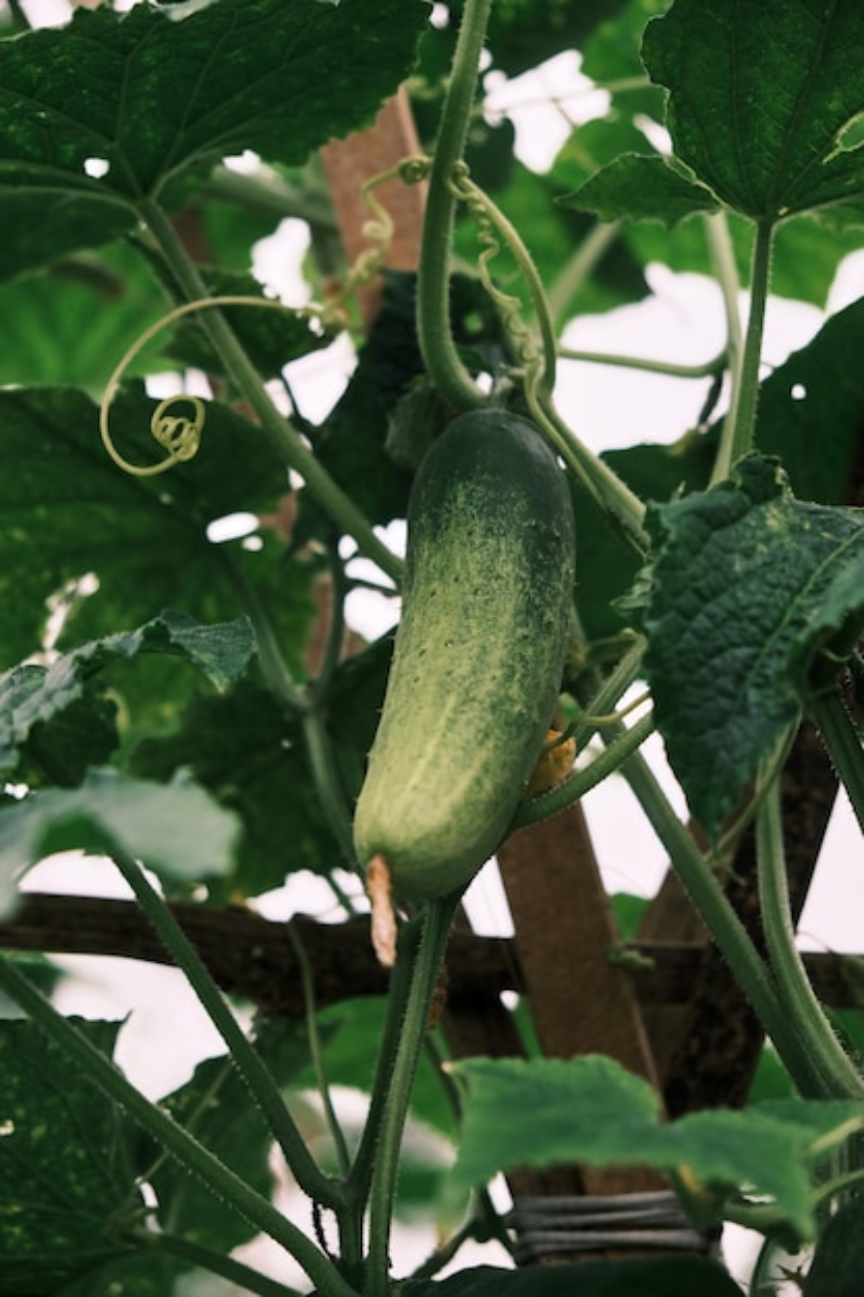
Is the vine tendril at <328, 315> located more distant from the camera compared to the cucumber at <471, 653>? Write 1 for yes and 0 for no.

1

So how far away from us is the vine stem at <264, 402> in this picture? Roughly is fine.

Approx. 0.95 meters.

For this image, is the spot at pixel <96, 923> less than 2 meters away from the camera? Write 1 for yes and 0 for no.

1

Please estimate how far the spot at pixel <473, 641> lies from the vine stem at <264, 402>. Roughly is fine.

Approx. 0.17 meters.

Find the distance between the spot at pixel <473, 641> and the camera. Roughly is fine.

Approx. 0.82 meters.

